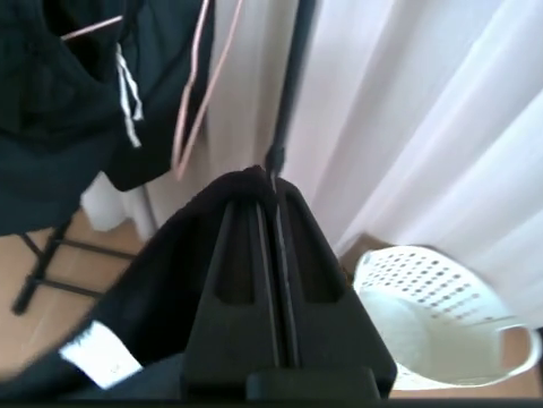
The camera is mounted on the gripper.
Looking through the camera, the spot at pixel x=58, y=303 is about 1229 mm away.
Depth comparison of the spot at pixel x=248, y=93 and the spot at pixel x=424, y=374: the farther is the spot at pixel x=424, y=374.
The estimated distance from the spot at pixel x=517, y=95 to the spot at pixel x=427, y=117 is 145 mm.
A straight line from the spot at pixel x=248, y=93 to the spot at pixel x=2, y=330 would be 1128 mm long.
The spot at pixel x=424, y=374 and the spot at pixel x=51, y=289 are 1287 mm apart.
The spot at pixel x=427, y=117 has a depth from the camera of 716 mm.
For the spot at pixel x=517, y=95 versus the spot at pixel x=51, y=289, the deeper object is the spot at pixel x=51, y=289.
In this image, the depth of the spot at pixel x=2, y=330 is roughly 1150 mm.
